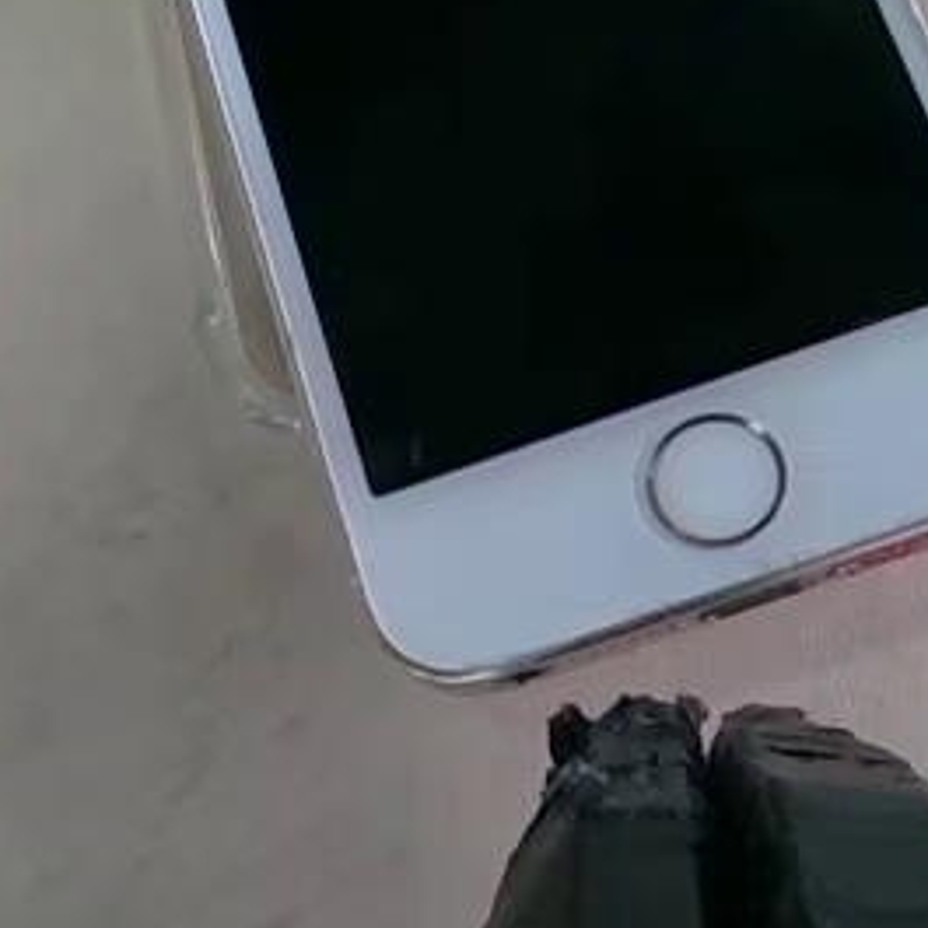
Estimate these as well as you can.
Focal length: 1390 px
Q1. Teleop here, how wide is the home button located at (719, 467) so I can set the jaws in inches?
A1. around 0.4 inches

